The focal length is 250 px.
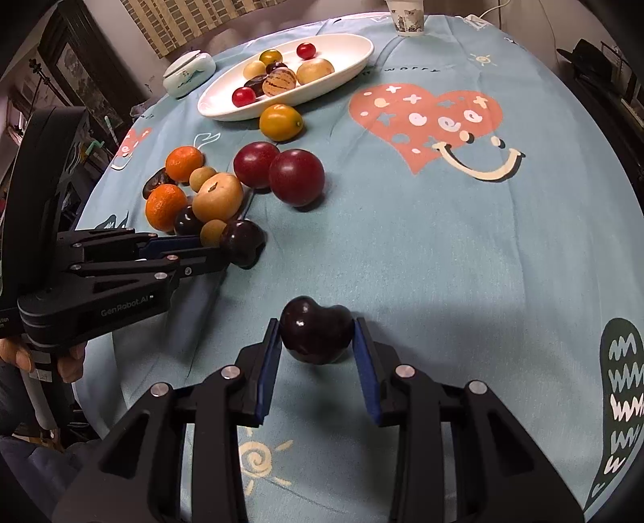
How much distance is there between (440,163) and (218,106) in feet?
1.013

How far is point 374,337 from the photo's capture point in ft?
0.421

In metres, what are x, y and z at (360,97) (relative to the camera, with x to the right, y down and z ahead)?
(0.043, -0.171, 0.213)

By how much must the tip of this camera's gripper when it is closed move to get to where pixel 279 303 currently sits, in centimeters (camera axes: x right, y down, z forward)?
(-2.6, -1.1, 2.3)

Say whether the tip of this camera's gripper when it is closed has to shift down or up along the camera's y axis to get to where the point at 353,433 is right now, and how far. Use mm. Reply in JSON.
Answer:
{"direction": "down", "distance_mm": 54}

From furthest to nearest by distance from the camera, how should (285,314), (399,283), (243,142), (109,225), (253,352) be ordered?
(109,225), (243,142), (399,283), (285,314), (253,352)

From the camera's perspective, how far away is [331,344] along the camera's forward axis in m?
0.109

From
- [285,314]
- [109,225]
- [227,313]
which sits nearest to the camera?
[285,314]

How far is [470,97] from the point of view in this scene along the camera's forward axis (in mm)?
174

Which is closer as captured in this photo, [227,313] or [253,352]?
[253,352]

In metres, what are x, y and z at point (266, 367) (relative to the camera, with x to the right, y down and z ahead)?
(-0.020, 0.039, 0.085)

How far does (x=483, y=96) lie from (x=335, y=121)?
6.46 inches

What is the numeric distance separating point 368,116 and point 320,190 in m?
0.104

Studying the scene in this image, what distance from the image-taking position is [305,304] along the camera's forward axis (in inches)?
4.46

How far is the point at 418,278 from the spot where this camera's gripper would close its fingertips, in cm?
6.3

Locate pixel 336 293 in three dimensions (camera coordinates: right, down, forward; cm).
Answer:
(1.0, 1.8, 14.5)

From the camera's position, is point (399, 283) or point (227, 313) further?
point (227, 313)

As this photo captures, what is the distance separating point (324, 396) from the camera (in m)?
0.122

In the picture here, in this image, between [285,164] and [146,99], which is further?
[146,99]

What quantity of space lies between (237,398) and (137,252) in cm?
13.7

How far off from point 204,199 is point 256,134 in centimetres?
10.6

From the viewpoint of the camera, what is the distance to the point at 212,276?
0.176m

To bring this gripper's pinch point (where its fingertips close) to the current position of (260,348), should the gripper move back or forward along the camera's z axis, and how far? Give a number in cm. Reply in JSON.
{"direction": "back", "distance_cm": 3.4}

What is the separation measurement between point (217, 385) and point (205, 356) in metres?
0.095

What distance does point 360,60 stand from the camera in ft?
0.640

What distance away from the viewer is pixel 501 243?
12.4 cm

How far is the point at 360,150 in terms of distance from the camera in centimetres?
18.4
